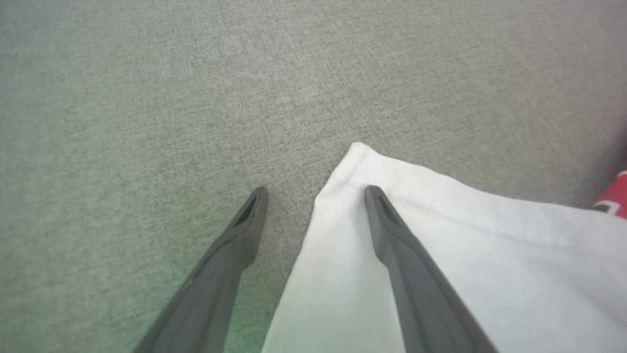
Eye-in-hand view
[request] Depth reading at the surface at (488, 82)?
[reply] 13.1 centimeters
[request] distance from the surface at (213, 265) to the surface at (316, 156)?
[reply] 6.0 centimeters
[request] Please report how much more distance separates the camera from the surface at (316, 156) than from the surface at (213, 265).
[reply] 3.7 centimeters
